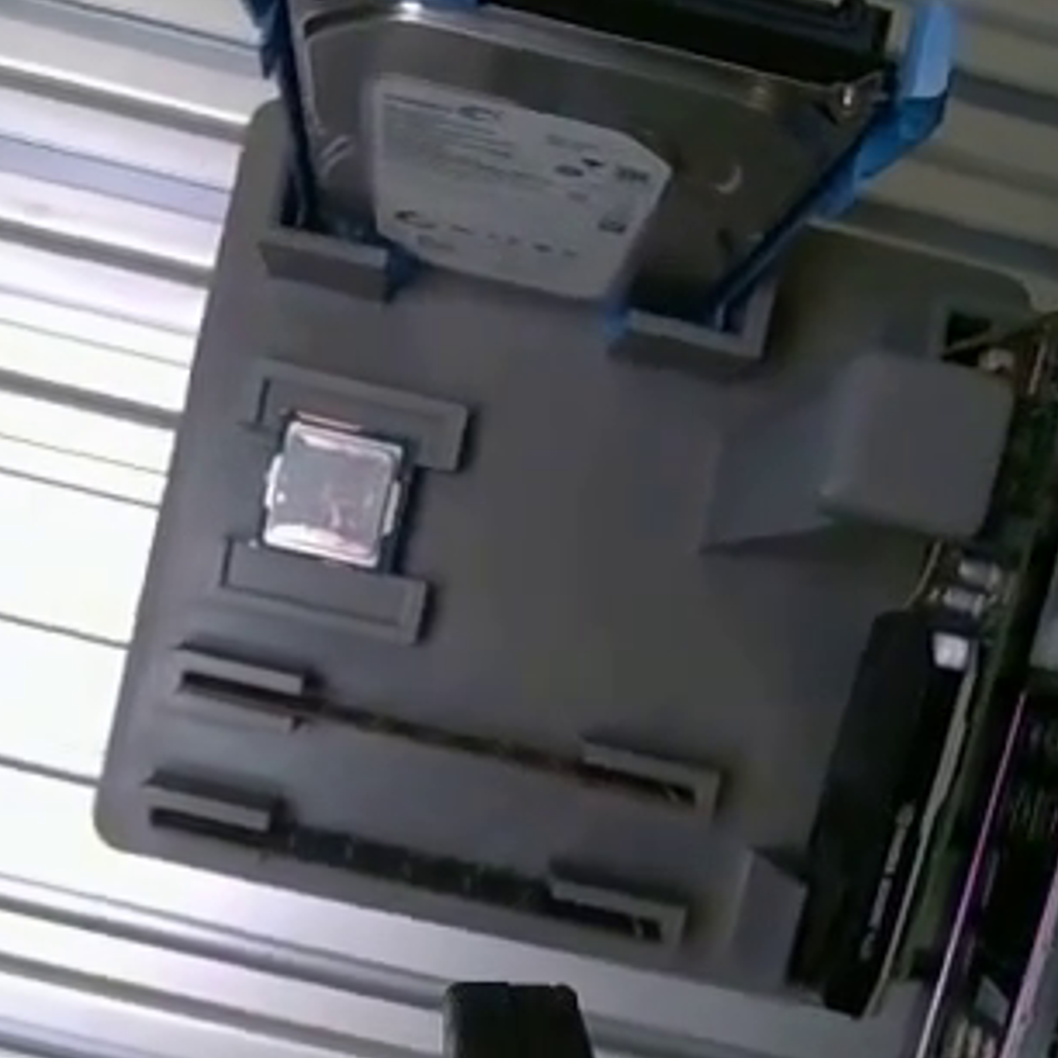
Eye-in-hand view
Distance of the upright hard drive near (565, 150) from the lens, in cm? 25.7 centimeters.
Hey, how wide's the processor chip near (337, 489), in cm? 3.6 centimeters.
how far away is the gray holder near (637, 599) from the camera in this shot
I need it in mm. 365 millimeters.
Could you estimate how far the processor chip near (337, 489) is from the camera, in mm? 352 millimeters.
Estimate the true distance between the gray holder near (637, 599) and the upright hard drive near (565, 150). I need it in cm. 13.8 centimeters.
